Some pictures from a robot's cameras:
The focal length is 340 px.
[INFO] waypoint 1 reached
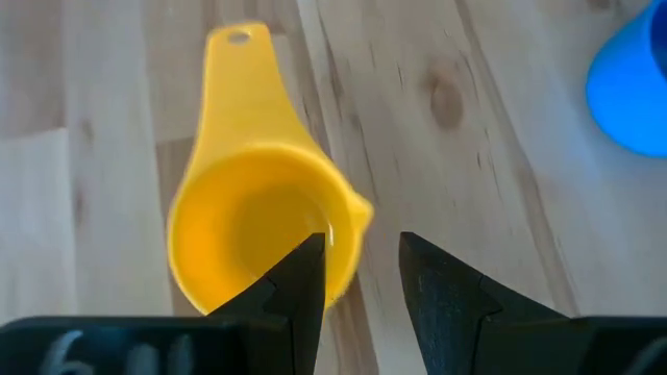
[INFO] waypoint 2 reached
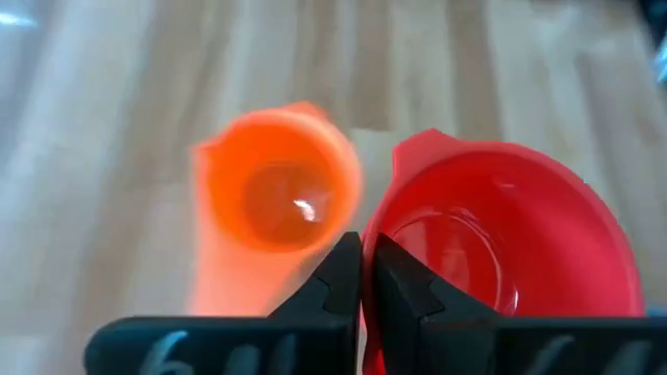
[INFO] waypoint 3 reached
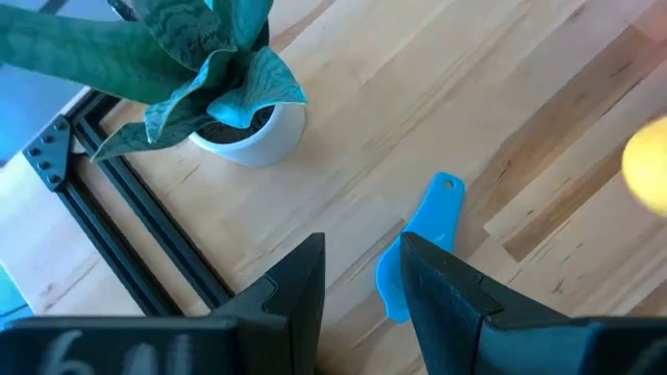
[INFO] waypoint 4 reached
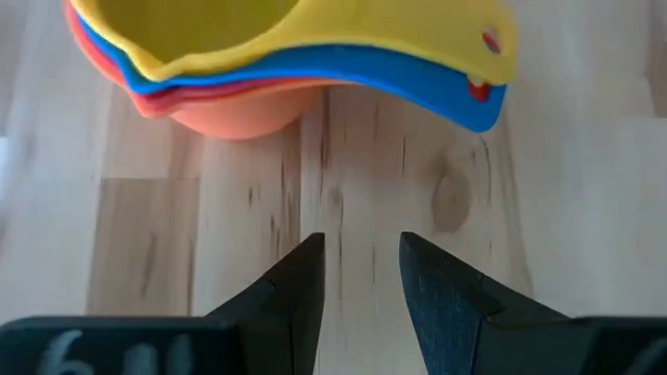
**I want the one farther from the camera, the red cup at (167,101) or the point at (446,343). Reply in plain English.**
Of the red cup at (167,101) and the point at (446,343), the one with the larger depth is the red cup at (167,101).

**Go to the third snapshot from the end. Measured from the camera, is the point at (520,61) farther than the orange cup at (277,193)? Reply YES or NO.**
YES

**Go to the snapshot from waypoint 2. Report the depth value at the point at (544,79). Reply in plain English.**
The point at (544,79) lies at roughly 31.2 cm from the camera.

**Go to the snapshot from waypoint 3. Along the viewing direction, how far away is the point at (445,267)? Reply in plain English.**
The photo places the point at (445,267) at a depth of 8.0 cm.

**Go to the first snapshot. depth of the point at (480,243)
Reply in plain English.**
From where the picture was taken, the point at (480,243) is about 16.5 cm away.

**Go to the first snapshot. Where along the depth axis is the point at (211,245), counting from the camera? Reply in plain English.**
Looking through the camera, the point at (211,245) is about 13.7 cm away.

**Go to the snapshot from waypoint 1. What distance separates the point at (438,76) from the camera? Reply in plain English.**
In camera coordinates, the point at (438,76) has a depth of 18.3 cm.

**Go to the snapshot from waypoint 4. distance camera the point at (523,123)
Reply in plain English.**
The point at (523,123) sits 15.5 cm from the camera.

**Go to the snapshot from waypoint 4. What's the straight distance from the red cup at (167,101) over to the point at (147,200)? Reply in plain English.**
The estimated distance from the point at (147,200) to the red cup at (167,101) is 7.0 cm.

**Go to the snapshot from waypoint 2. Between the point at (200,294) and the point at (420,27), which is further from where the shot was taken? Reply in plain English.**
Of the point at (420,27) and the point at (200,294), the more remote from the camera is the point at (420,27).

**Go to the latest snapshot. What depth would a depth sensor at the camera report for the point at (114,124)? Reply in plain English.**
The distance between the lens and the point at (114,124) is 15.2 cm.

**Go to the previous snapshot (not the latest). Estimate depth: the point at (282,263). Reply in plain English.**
By my estimate, the point at (282,263) is 8.2 cm from the camera.

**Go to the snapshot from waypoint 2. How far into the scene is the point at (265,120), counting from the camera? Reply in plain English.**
The camera's distance to the point at (265,120) comes out to 19.4 cm.

